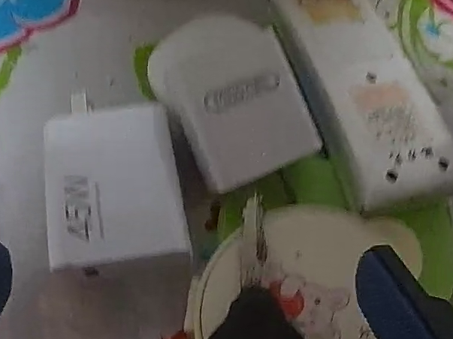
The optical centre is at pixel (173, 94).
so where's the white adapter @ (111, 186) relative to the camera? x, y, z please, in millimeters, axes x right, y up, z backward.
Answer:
[-23, -23, -148]
